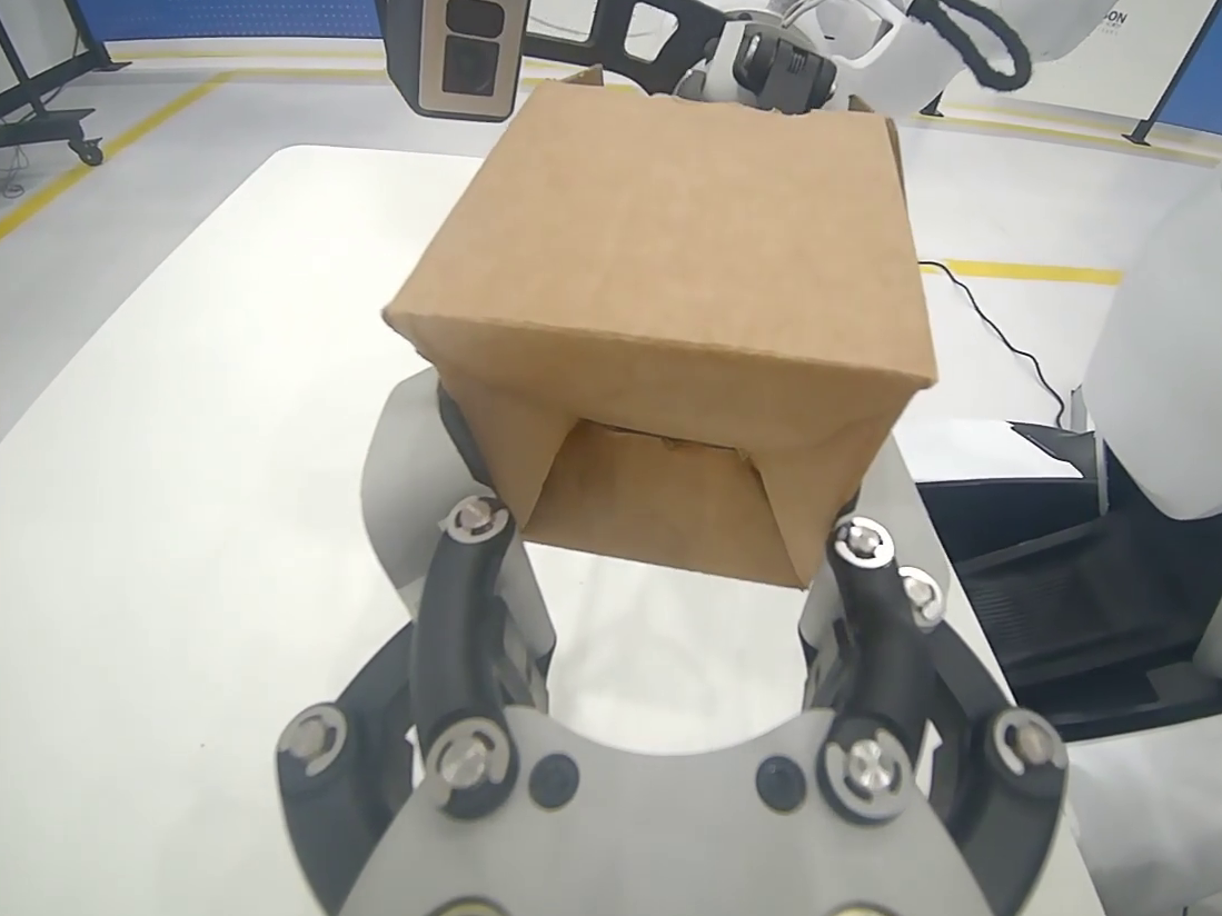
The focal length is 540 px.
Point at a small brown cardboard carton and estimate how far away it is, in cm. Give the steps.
Position in the image: (666, 310)
Endpoints: (408, 279), (934, 367)
Size in pixels = √((934 - 408)² + (367 - 279)²) = 533 px
Real size ≈ 7.9 cm
Depth = focal length · real size / size in pixels = 540 · 7.9 / 533 = 8.0 cm
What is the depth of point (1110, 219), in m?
2.212
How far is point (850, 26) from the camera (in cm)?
26.3
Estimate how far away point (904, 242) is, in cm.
8.8
